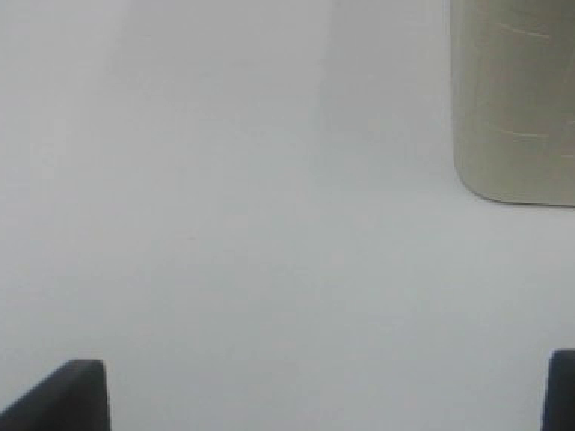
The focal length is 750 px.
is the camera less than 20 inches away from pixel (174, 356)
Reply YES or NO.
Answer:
YES
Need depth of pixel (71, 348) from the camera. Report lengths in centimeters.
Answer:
approximately 40.9 centimeters
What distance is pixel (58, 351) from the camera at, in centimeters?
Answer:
approximately 40.9 centimeters
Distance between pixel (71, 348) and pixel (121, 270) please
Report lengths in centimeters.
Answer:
approximately 5.4 centimeters
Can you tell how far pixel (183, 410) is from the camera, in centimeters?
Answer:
approximately 38.3 centimeters
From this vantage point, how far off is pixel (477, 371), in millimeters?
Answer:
approximately 387 millimeters
